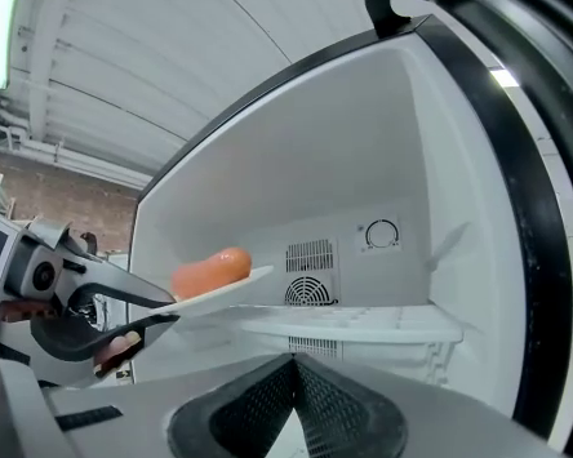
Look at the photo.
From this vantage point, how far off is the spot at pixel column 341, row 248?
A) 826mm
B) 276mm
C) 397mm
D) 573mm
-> B)
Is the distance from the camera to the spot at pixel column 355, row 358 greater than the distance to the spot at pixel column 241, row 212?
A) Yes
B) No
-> B)
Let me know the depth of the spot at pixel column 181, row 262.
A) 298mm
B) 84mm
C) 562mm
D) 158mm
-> A)
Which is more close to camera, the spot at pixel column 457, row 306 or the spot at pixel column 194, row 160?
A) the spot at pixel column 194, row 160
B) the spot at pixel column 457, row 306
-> B)
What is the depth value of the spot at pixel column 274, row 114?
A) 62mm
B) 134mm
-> B)
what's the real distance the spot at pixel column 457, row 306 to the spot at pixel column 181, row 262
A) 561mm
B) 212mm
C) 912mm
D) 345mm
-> D)
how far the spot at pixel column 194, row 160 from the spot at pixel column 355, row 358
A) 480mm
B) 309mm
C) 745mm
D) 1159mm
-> B)
